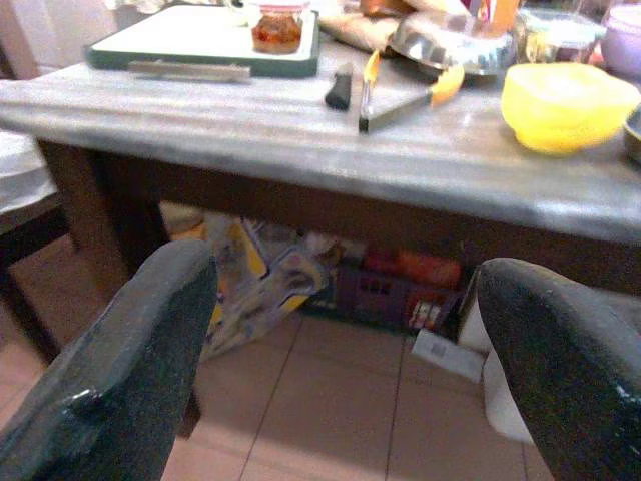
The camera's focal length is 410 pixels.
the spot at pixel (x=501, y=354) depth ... 3.6 in
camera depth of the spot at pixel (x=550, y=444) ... 2.9 in
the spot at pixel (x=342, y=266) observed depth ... 39.5 in
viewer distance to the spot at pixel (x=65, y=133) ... 14.3 in
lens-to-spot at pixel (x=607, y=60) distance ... 22.5 in
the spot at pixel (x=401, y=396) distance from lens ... 36.9 in
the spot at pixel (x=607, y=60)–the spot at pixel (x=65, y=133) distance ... 26.9 in
